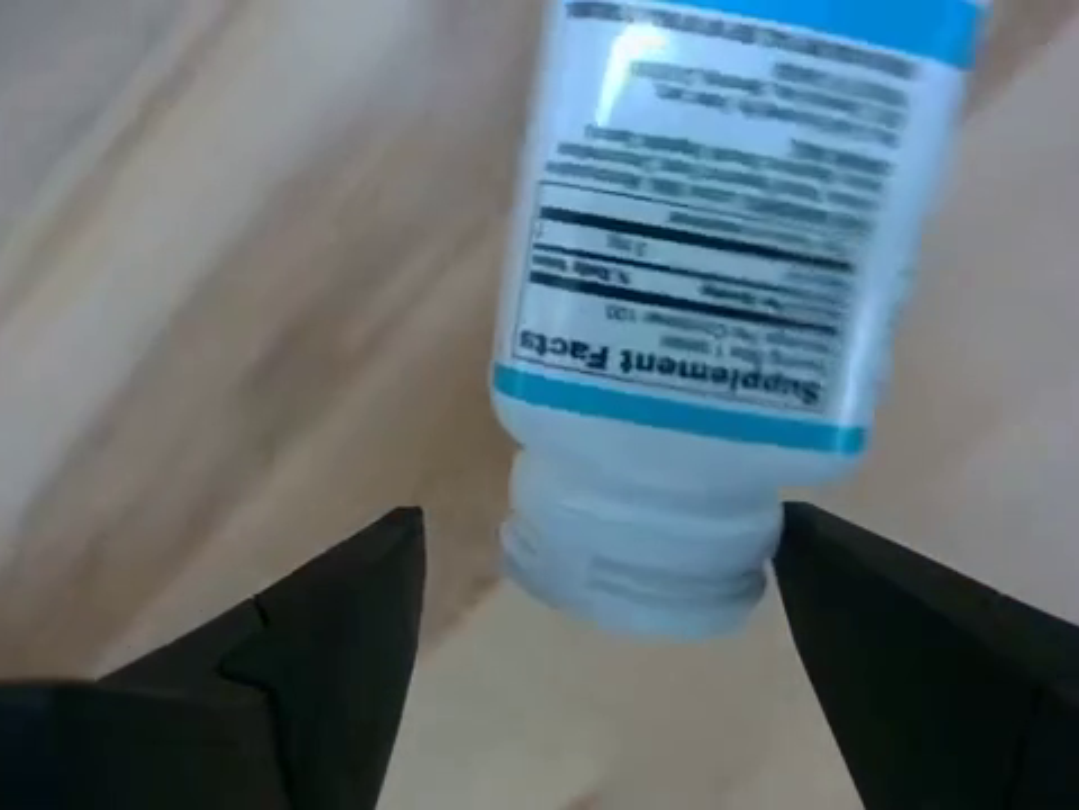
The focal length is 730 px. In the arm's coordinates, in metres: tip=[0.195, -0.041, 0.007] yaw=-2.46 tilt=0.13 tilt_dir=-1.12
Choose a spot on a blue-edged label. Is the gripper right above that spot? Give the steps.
Blue-edged label: pixel (653, 412)
Going straight down, the gripper lands at: (600, 539)
Error right in the picture ≈ 0.003 m
Error up in the picture ≈ 0.023 m
Picture right, in the arm's axes = (cos(yaw), sin(yaw)) = (cos(-2.46), sin(-2.46)) = (-0.777, -0.630)
Picture up, in the arm's axes = (-sin(yaw), cos(yaw)) = (0.630, -0.777)
Move = error right × picture right + error up × picture up = 0.003 × (-0.777, -0.630) + 0.023 × (0.630, -0.777) = (0.012, -0.020) m
Goal = tip + move = (0.195, -0.041) + (0.012, -0.020) = (0.207, -0.061) m
Distance to move = √(0.012² + (-0.020)²) = 0.023 m
Lined up (within 0.02 m)? 0.023 ≥ 0.02, so no
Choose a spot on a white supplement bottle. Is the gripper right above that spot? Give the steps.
White supplement bottle: pixel (742, 127)
Going straight down, the gripper lands at: (600, 539)
Error right in the picture ≈ 0.012 m
Error up in the picture ≈ 0.055 m
Picture right, in the arm's axes = (cos(yaw), sin(yaw)) = (cos(-2.46), sin(-2.46)) = (-0.777, -0.630)
Picture up, in the arm's axes = (-sin(yaw), cos(yaw)) = (0.630, -0.777)
Move = error right × picture right + error up × picture up = 0.012 × (-0.777, -0.630) + 0.055 × (0.630, -0.777) = (0.025, -0.050) m
Goal = tip + move = (0.195, -0.041) + (0.025, -0.050) = (0.220, -0.091) m
Distance to move = √(0.025² + (-0.050)²) = 0.056 m
Lined up (within 0.02 m)? 0.056 ≥ 0.02, so no
